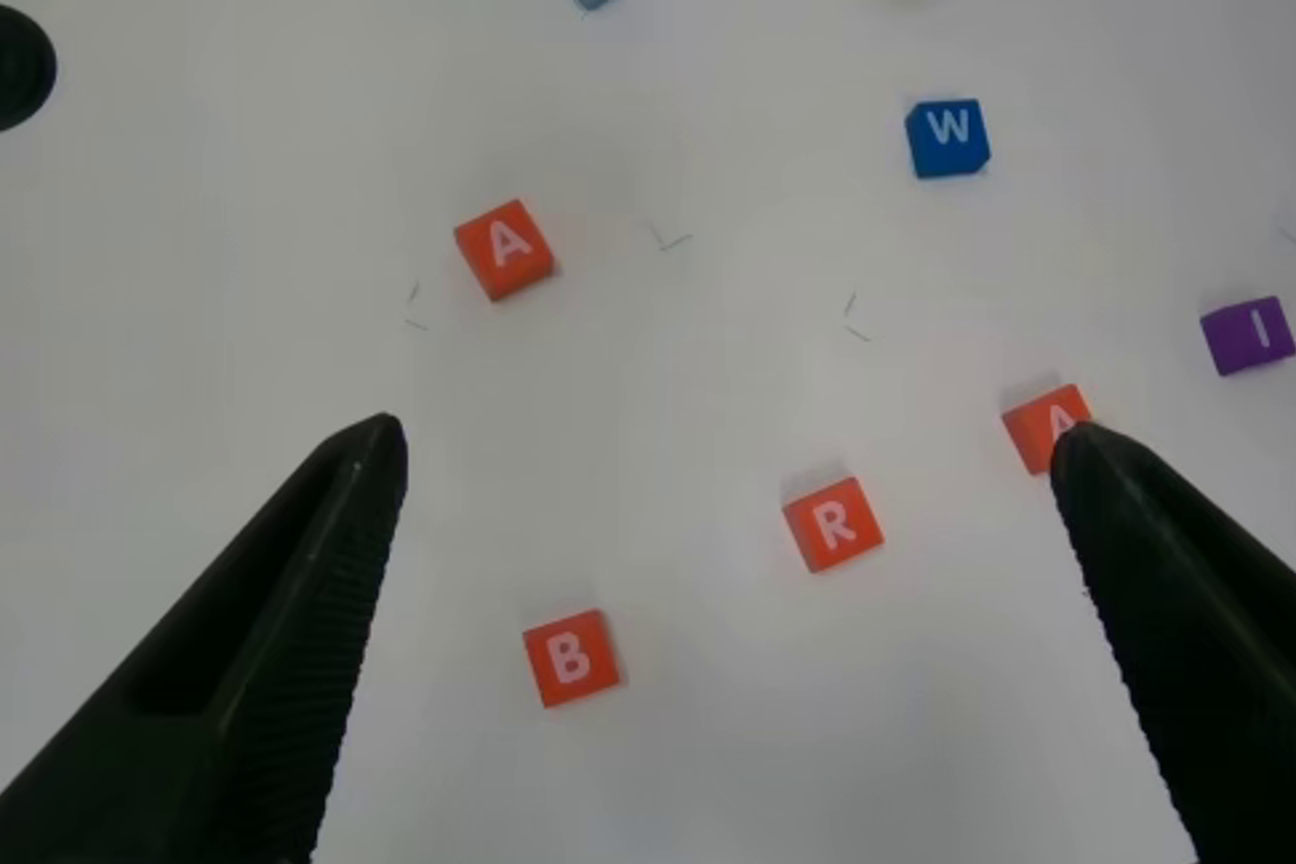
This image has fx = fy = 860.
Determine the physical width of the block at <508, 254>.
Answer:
1 inch
